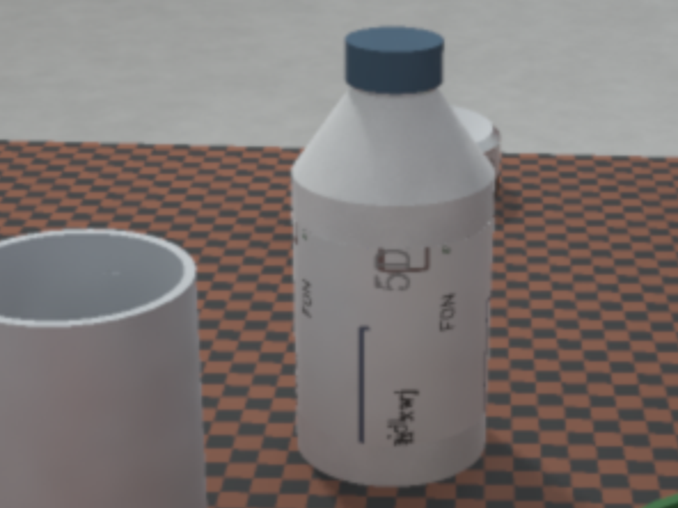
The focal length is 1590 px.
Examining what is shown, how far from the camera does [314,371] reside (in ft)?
1.66

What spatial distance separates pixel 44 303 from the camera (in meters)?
0.49

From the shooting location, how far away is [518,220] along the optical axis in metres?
0.73

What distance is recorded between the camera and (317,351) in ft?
1.65

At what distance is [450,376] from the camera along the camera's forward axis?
0.50 meters

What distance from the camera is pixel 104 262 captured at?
0.48 metres

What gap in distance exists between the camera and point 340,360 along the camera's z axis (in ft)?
1.63
